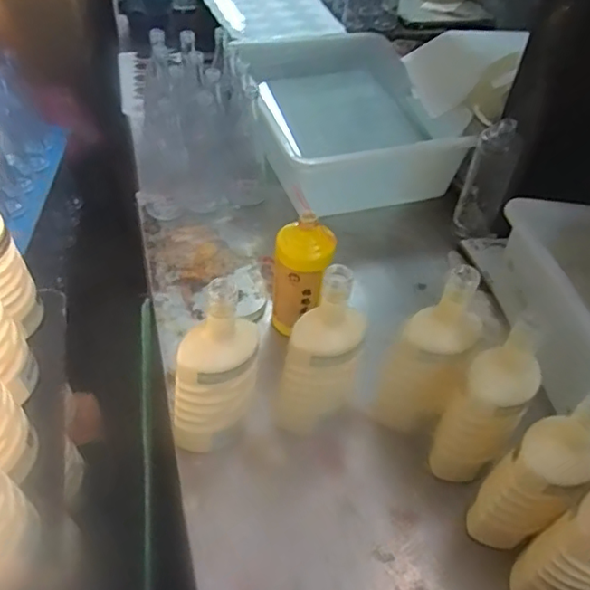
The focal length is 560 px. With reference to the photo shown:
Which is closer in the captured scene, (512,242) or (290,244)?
(290,244)

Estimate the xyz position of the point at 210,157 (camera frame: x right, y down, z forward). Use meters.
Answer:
(-0.156, -0.253, 1.036)

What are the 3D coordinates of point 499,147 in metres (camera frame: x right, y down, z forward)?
(0.326, -0.234, 0.891)

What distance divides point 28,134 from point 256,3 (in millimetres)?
671

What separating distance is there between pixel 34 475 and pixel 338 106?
0.943 meters

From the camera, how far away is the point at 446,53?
1.151 meters

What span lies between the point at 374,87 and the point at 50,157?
71.9 cm

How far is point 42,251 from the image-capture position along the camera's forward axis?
1292 mm

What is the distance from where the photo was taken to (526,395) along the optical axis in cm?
57.7

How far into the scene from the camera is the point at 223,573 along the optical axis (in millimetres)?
593

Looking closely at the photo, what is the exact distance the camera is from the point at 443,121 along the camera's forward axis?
106.4 centimetres

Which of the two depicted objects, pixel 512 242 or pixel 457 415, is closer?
pixel 457 415

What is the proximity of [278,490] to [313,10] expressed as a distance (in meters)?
1.217

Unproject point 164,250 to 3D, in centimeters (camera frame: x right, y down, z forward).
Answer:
(-22.3, -7.6, 95.7)

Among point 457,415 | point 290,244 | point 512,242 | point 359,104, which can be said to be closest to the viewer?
point 457,415

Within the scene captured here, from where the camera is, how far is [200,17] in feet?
5.049

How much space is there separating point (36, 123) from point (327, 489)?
95.9 centimetres

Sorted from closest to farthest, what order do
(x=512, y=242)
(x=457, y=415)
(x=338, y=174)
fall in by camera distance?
1. (x=457, y=415)
2. (x=512, y=242)
3. (x=338, y=174)

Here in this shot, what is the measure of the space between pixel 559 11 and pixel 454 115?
28.8cm

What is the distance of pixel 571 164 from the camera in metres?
0.993

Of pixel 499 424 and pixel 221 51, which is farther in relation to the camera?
pixel 221 51

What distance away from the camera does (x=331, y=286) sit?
589mm

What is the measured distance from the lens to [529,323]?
0.559m
